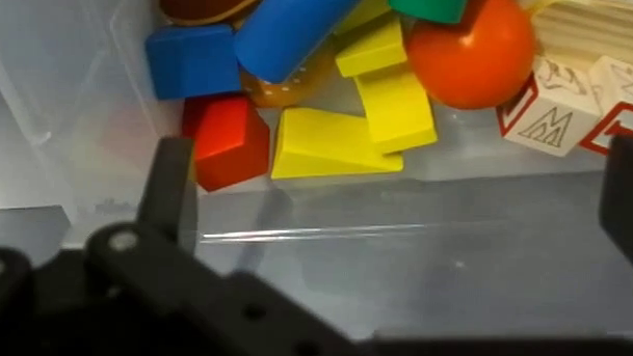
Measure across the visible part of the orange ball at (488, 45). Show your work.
Real size ~ 4.9 cm
Edges: (423, 84), (531, 21)
Size in pixels = sqrt((531 - 423)**2 + (84 - 21)**2) = 125 px
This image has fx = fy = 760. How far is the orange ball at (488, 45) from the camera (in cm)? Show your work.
Distance from the camera = focal length * real size / size in pixels = 760 * 4.9 / 125 = 29.8 cm
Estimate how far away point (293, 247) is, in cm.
39.4
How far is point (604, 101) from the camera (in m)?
0.319
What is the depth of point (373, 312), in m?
0.358
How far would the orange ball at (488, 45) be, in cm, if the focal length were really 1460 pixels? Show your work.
Distance from the camera = focal length * real size / size in pixels = 1460 * 4.9 / 125 = 57.2 cm
